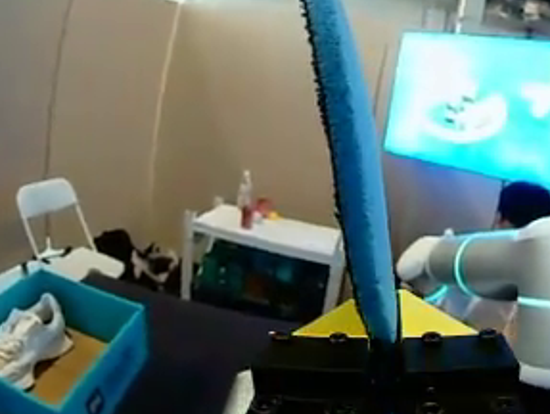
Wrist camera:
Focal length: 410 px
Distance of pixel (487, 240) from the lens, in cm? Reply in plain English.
The range from the camera to pixel (487, 240) is 47 cm.
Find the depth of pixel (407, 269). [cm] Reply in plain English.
Measured from the camera, pixel (407, 269) is 71 cm away.
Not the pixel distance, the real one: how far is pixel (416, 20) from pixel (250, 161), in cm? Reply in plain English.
A string stretched from pixel (416, 20) to pixel (250, 161) would measure 573 cm.
